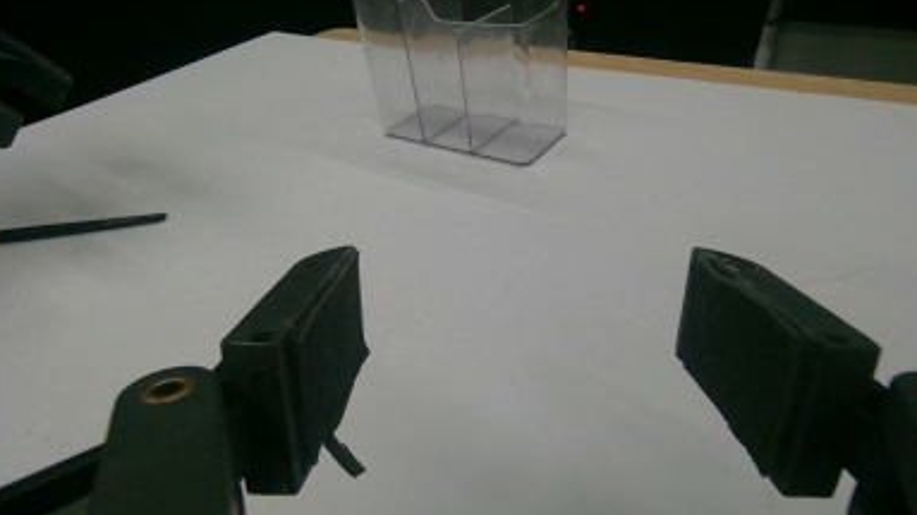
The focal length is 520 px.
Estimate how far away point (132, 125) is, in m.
0.461
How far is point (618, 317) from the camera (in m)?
0.224
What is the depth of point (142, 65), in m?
0.685
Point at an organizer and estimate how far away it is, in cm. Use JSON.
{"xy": [465, 41], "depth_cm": 29.9}
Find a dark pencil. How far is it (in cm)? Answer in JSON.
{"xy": [27, 233], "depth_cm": 32.7}
